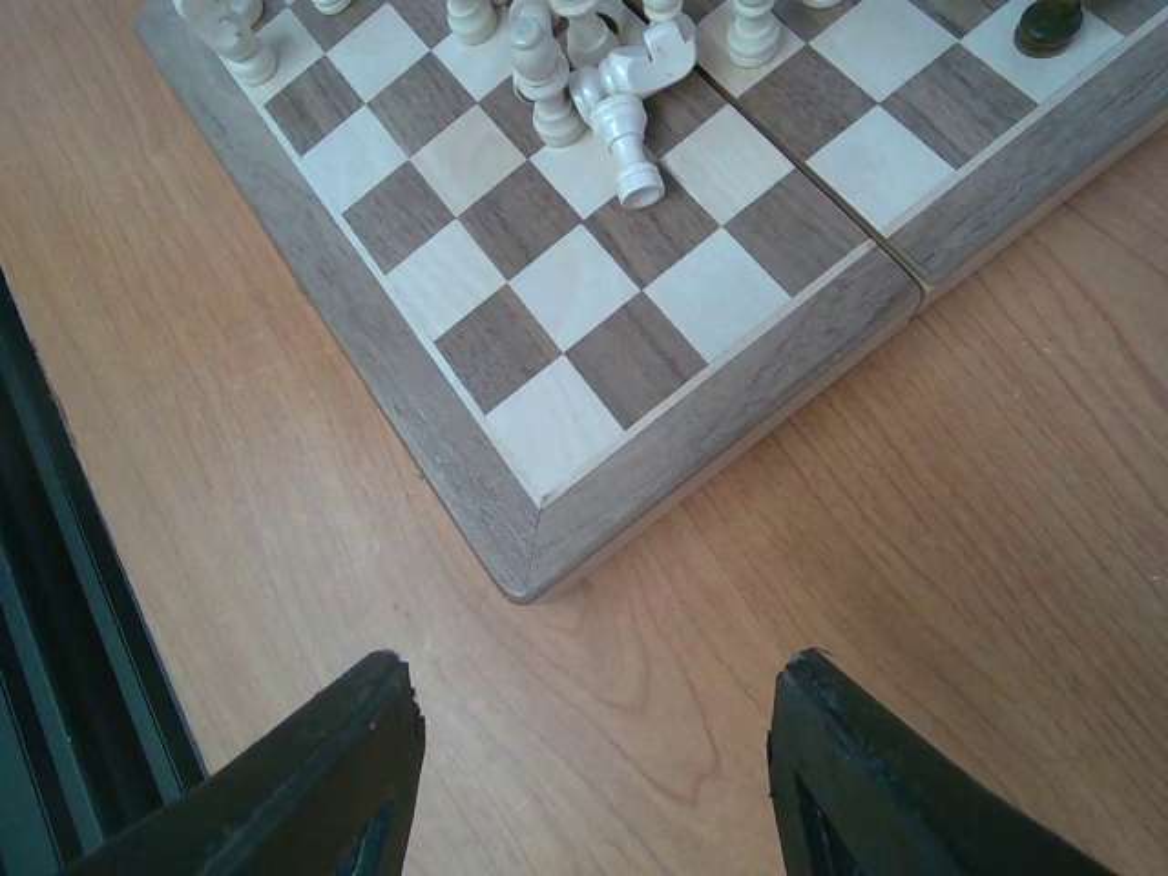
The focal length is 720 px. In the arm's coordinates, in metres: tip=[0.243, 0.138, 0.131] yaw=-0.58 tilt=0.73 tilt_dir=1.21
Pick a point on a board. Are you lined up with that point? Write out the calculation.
Board: pixel (548, 294)
Going straight down, the gripper lands at: (675, 655)
Gap right in the picture: about -0.034 m
Gap up in the picture: about 0.106 m
Picture right, in the arm's axes = (cos(yaw), sin(yaw)) = (cos(-0.58), sin(-0.58)) = (0.836, -0.548)
Picture up, in the arm's axes = (-sin(yaw), cos(yaw)) = (0.548, 0.836)
Move = gap right * picture right + gap up * picture up = -0.034 * (0.836, -0.548) + 0.106 * (0.548, 0.836) = (0.030, 0.107) m
New position = tip + move = (0.243, 0.138) + (0.030, 0.107) = (0.273, 0.245) m
Distance to move = sqrt(0.030^2 + 0.107^2) = 0.111 m
Lined up (within 0.02 m)? 0.111 >= 0.02, so no
